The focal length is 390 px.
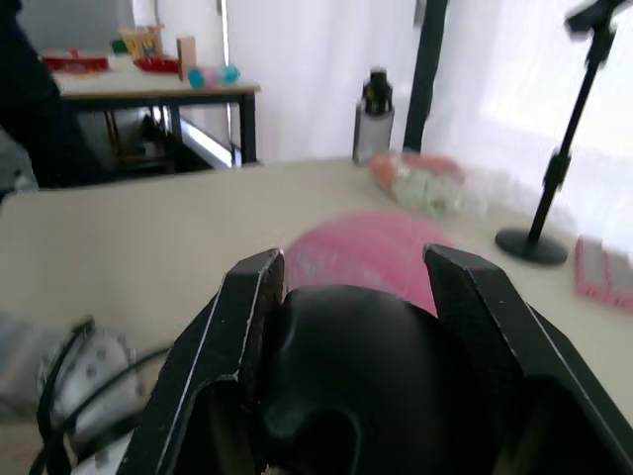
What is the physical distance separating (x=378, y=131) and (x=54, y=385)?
74.7 cm

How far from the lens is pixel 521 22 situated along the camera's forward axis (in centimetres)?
77.3

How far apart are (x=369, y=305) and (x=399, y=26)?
1.146 metres

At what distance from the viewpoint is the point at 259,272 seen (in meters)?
0.076

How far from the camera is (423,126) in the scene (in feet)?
3.359

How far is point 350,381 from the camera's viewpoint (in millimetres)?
62

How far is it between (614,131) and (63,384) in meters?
0.856

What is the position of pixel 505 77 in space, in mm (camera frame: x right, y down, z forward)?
(409, -336, 821)

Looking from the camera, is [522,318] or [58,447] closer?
[522,318]

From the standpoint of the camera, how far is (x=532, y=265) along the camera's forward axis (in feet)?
1.815

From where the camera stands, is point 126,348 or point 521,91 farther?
point 521,91

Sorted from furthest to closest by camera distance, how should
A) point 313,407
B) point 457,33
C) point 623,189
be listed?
point 457,33
point 623,189
point 313,407

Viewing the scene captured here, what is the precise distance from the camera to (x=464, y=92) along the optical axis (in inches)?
36.02

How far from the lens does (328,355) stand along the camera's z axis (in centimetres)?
6.5

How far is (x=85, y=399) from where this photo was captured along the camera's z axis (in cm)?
21.2

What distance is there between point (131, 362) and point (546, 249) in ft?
1.881

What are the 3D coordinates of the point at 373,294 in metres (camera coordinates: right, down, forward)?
(0.012, 0.013, 0.081)

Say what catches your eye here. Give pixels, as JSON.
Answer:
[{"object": "black T-handle", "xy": [372, 372]}]
